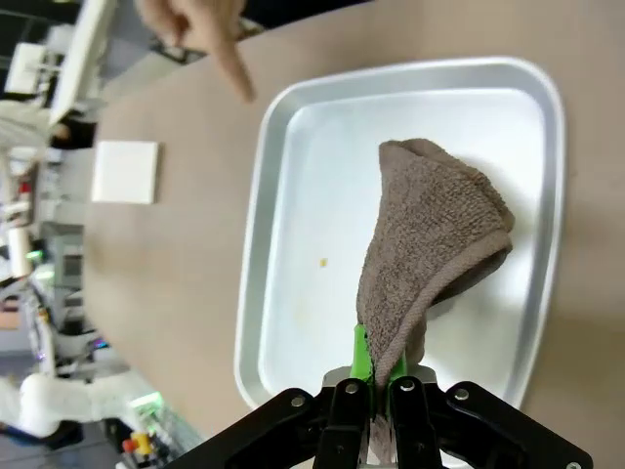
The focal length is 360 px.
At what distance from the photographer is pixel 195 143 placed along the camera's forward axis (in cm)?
50.4

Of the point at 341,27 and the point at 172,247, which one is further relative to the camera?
the point at 172,247

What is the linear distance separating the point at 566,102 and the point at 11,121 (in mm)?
2450

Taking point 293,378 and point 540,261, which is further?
point 293,378

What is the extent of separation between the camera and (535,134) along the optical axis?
0.221 metres

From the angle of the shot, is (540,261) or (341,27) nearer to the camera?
(540,261)

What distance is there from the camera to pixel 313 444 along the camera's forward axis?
9.6 centimetres

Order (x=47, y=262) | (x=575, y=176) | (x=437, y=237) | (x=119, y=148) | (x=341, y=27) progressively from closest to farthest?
(x=437, y=237)
(x=575, y=176)
(x=341, y=27)
(x=119, y=148)
(x=47, y=262)

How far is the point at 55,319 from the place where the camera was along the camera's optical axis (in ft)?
5.956

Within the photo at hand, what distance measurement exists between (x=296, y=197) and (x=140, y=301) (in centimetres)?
42.1

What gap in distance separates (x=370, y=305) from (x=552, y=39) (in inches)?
10.41

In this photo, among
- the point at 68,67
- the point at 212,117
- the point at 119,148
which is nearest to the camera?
the point at 212,117

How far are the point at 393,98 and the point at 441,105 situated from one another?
0.048 meters

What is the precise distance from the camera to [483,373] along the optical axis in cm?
24.5

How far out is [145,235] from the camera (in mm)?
605

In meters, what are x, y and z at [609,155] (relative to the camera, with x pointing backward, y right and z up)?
(-0.183, 0.217, 0.064)

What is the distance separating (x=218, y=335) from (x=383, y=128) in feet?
1.083

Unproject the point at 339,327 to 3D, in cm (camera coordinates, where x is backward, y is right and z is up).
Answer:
(-33.5, 3.1, -7.9)

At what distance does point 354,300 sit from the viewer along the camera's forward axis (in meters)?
0.325

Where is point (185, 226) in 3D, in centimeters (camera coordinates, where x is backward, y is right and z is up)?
(-51.2, -18.3, 2.8)

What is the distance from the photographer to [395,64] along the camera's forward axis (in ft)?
0.906

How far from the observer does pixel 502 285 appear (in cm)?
24.1

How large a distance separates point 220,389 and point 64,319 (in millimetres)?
2016
